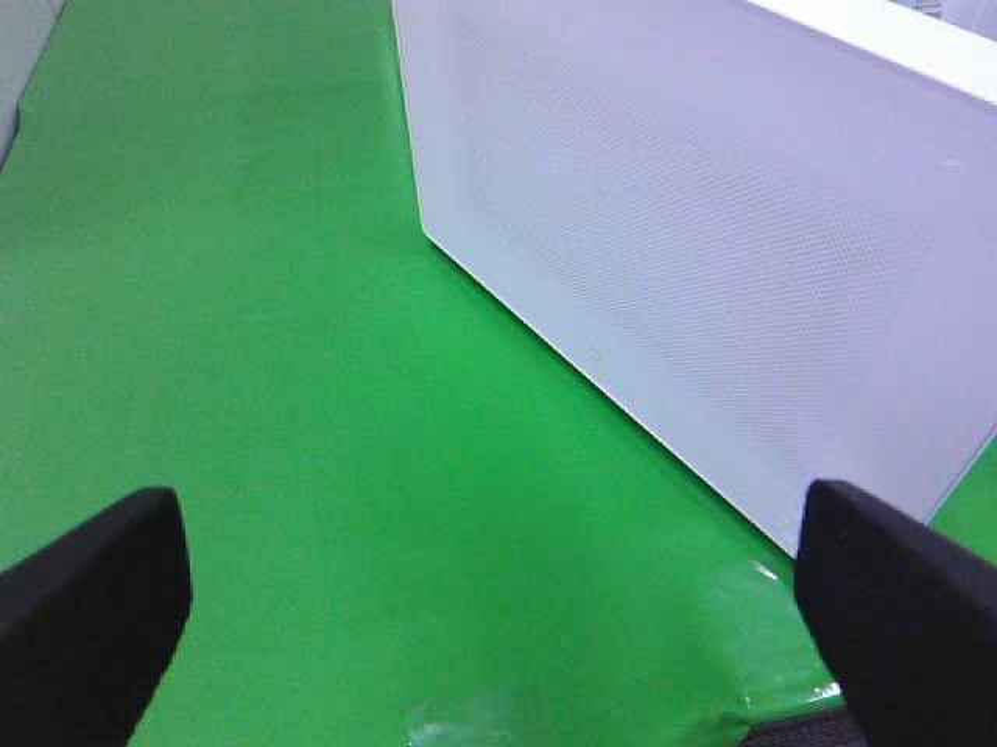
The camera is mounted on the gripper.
<question>How far forward along the gripper's pointing direction does the green cloth @ (447, 551) sit relative to the gripper's fingertips (cm)? No need to be exact.</question>
<answer>23 cm.</answer>
<question>how do i move the hand so it points straight at the green cloth @ (447, 551), left/right and up/down
I need it in cm. No need to be exact.</question>
<answer>Left: 2 cm, down: 17 cm.</answer>
